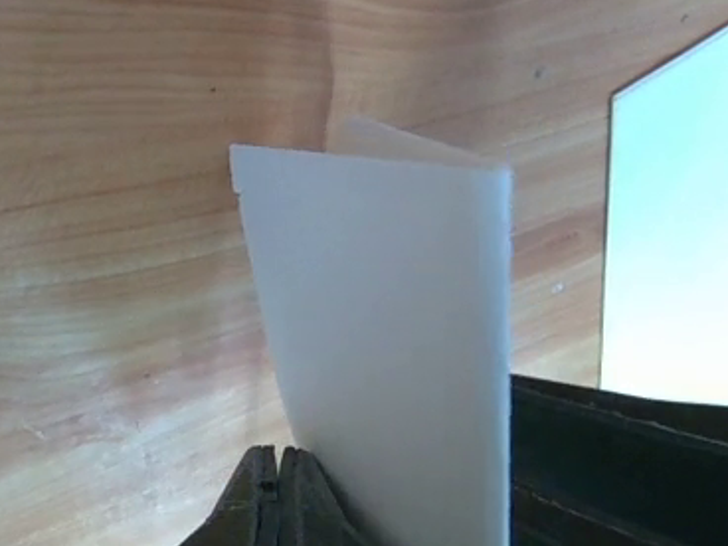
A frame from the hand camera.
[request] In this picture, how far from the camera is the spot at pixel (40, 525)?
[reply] 16.2 cm.
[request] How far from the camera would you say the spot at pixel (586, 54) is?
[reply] About 17.6 cm.
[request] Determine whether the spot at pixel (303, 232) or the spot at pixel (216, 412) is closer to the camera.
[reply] Closer: the spot at pixel (303, 232)
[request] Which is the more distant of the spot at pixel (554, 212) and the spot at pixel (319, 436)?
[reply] The spot at pixel (554, 212) is further away.
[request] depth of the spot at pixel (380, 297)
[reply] The depth is 11.0 cm.
